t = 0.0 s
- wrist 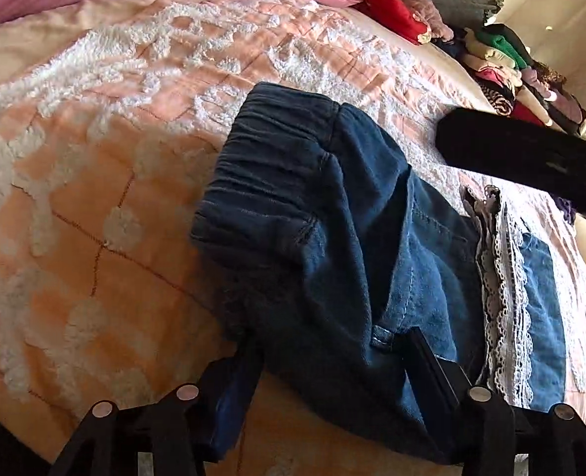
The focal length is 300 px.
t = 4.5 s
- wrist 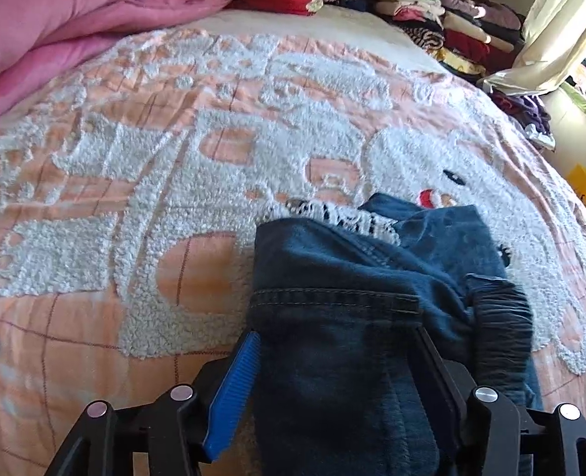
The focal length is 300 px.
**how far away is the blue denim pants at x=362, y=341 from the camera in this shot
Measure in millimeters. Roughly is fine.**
About 113 millimeters.

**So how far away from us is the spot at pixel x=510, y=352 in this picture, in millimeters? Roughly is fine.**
About 107 millimeters.

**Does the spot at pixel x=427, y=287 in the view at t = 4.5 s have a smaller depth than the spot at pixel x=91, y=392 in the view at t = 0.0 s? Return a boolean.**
False

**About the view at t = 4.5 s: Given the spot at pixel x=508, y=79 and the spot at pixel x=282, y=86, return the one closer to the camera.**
The spot at pixel x=282, y=86.

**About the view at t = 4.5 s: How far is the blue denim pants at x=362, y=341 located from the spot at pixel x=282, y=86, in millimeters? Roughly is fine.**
About 315 millimeters.

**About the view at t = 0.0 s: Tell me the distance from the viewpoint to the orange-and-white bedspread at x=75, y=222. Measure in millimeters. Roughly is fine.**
About 108 millimeters.

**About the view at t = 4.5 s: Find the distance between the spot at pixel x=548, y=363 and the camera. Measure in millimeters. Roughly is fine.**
About 170 millimeters.

